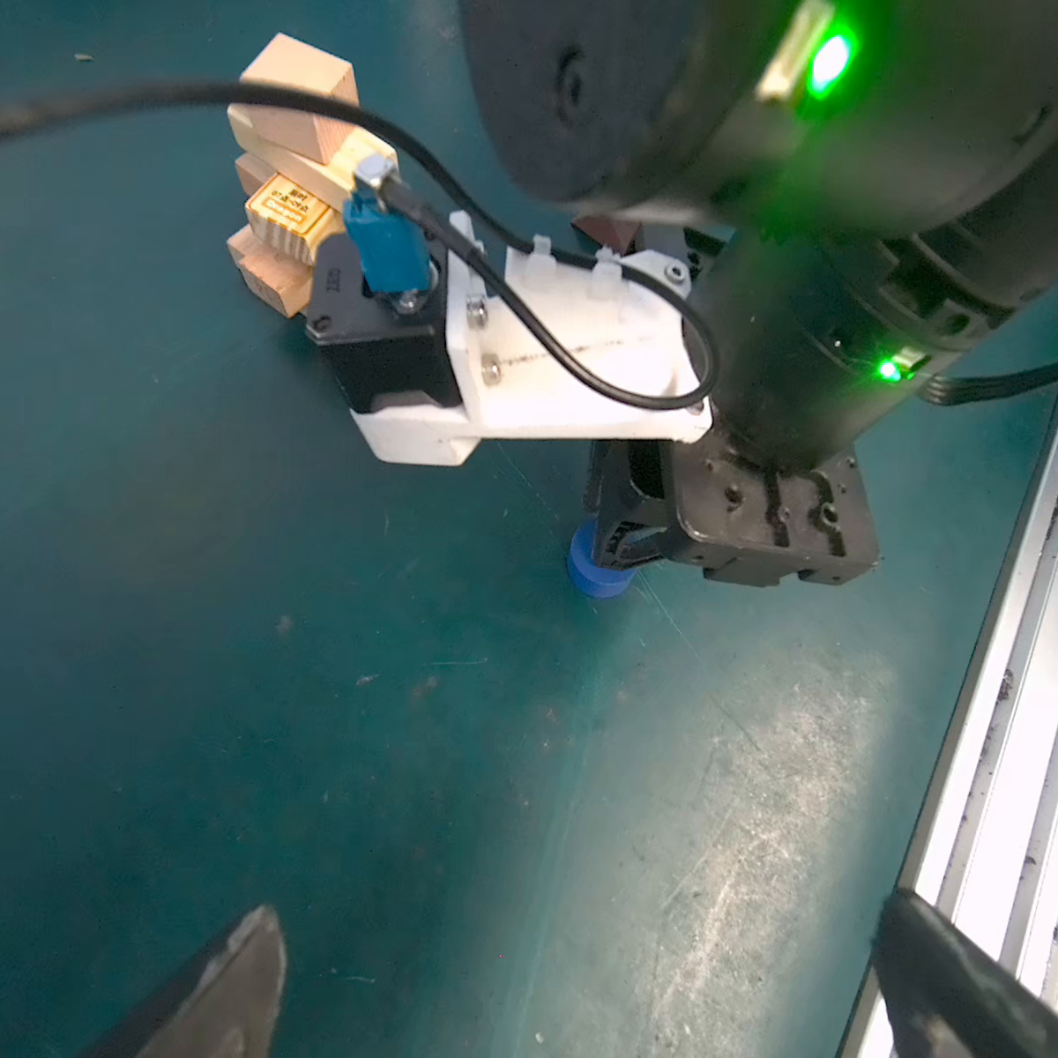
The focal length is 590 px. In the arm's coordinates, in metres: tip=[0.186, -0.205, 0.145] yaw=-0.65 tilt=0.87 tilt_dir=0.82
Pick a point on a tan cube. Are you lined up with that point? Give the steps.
Tan cube: pixel (291, 63)
Going straight down, the gripper lands at: (524, 887)
Offset right in the picture ~ -0.095 m
Offset up in the picture ~ 0.253 m
Picture right, in the arm's axes = (cos(yaw), sin(yaw)) = (cos(-0.65), sin(-0.65)) = (0.796, -0.605)
Picture up, in the arm's axes = (-sin(yaw), cos(yaw)) = (0.605, 0.796)
Move = offset right * picture right + offset up * picture up = -0.095 * (0.796, -0.605) + 0.253 * (0.605, 0.796) = (0.077, 0.259) m
Target = tip + move = (0.186, -0.205) + (0.077, 0.259) = (0.263, 0.054) m
Distance to move = sqrt(0.077**2 + 0.259**2) = 0.270 m
Lined up (within 0.02 m)? 0.270 >= 0.02, so no
